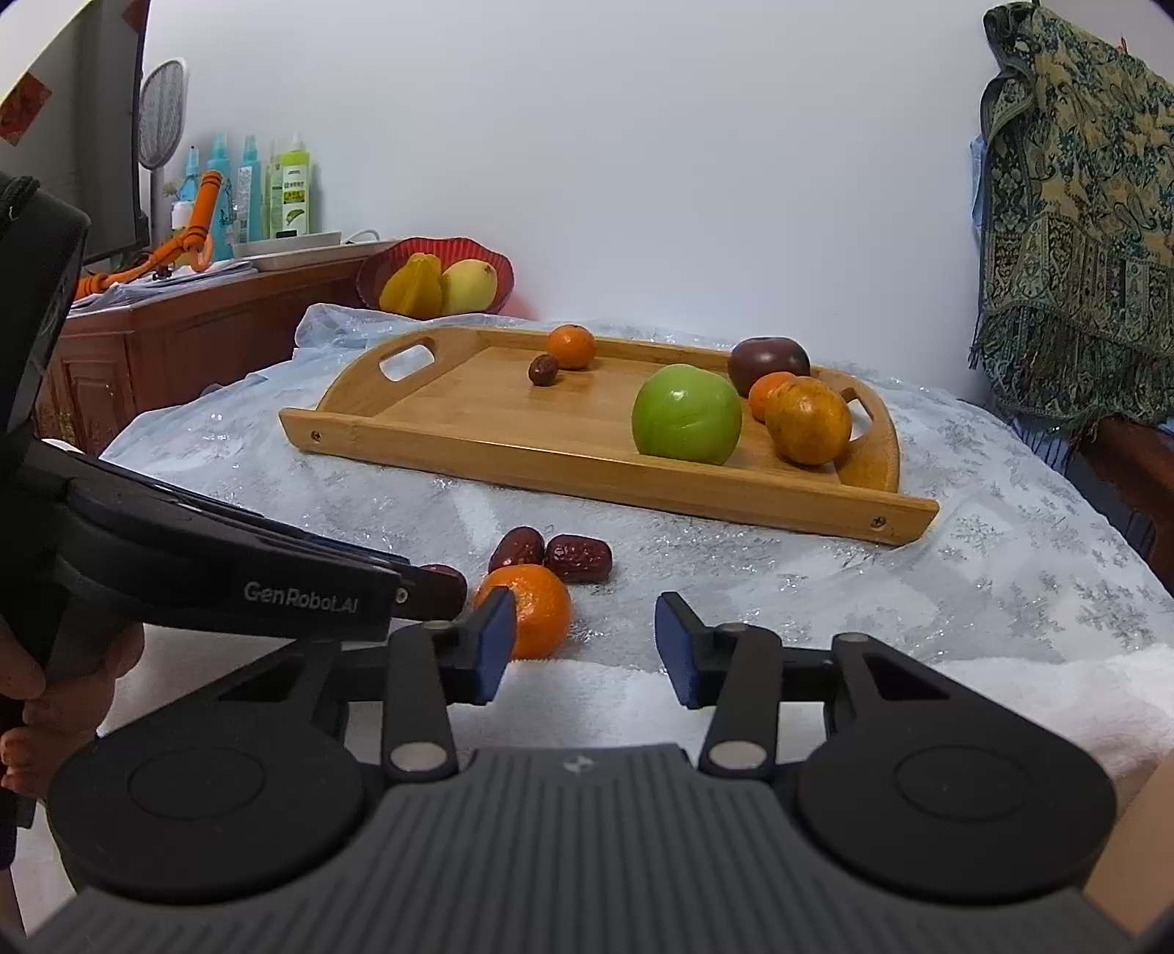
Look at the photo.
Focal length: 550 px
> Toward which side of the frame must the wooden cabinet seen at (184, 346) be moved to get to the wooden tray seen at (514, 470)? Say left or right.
right
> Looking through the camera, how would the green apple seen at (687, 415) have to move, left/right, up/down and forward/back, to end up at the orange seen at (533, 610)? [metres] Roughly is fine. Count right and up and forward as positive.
-0.07, -0.08, -0.08
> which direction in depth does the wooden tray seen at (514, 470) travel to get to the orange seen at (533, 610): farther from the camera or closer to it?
closer
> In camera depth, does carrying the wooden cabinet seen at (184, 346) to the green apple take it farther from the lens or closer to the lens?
closer
